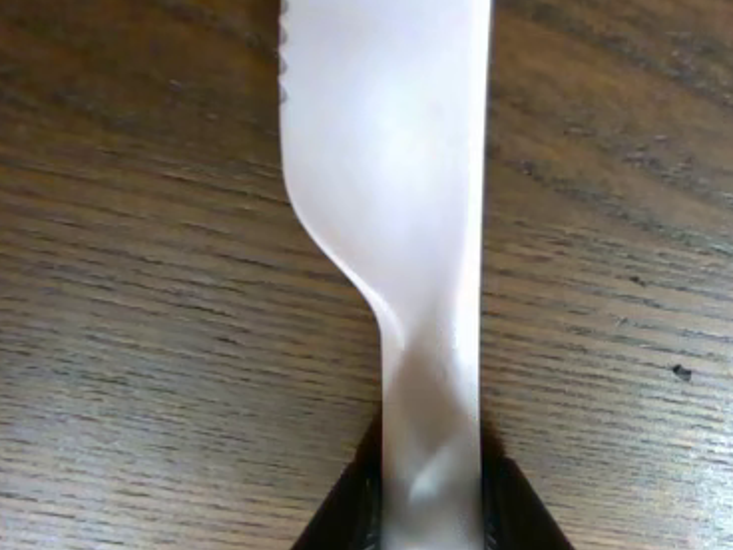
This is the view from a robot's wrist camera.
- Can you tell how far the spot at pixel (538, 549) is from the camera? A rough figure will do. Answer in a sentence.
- Seen from the camera, the spot at pixel (538, 549) lies at a depth of 65 millimetres.
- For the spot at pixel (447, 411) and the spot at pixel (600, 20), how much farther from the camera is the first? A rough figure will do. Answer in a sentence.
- Taking the spot at pixel (600, 20) as the reference, the spot at pixel (447, 411) is farther away by 20 millimetres.
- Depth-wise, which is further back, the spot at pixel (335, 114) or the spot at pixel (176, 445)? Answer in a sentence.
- Of the spot at pixel (335, 114) and the spot at pixel (176, 445), the one sitting further away is the spot at pixel (176, 445).
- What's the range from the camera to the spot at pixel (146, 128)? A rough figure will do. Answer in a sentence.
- The z-distance from the camera to the spot at pixel (146, 128) is 77 millimetres.
